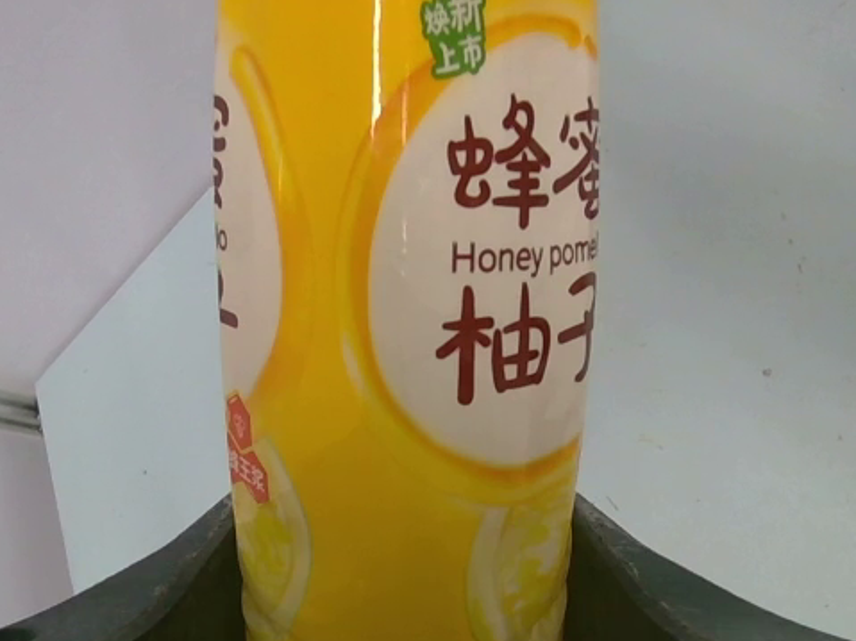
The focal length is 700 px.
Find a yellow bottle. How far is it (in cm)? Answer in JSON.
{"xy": [404, 149], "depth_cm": 7.9}
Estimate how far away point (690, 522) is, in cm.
36.2
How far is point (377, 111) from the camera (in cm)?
7.8
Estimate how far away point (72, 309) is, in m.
0.710
